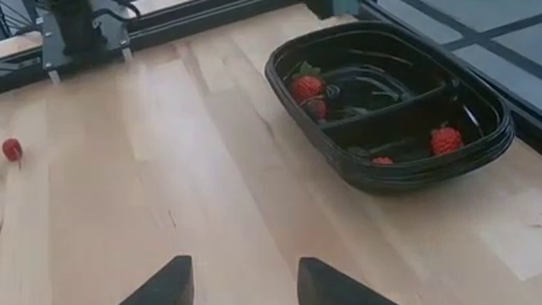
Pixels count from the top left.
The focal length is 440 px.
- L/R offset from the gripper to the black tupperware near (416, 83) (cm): right: 19.2
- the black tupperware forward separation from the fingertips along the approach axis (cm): 35.1
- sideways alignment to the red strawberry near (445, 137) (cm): right: 19.1
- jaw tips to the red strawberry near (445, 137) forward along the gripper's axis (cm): 27.6
